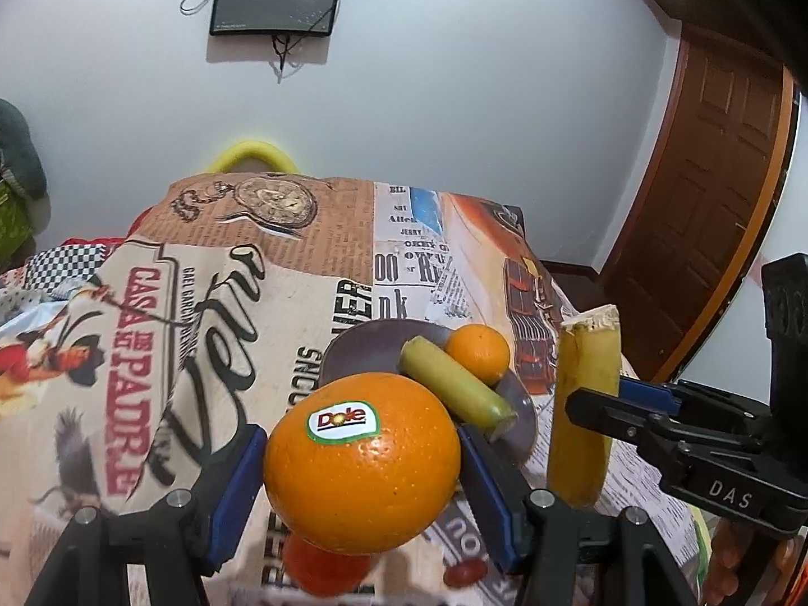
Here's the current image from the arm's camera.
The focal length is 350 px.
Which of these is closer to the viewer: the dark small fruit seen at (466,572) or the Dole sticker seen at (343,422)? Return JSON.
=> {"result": "Dole sticker"}
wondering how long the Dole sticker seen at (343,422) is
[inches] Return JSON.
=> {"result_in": 0.8}
